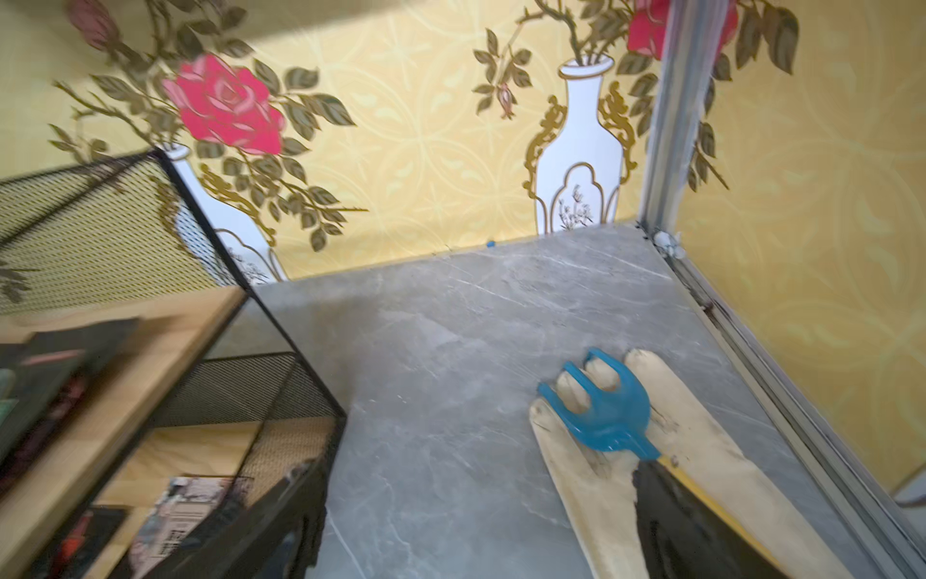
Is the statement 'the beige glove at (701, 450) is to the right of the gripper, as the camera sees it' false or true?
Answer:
True
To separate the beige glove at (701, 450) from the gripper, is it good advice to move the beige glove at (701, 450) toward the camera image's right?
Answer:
Yes
